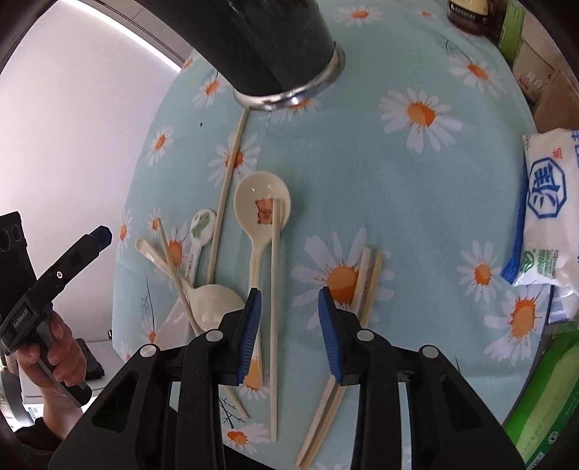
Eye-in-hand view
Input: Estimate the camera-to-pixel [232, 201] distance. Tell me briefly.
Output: I'd estimate 173 millimeters.
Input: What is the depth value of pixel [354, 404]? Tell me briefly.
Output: Estimated at 114 millimeters.
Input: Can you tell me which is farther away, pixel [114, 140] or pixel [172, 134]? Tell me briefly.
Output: It's pixel [114, 140].
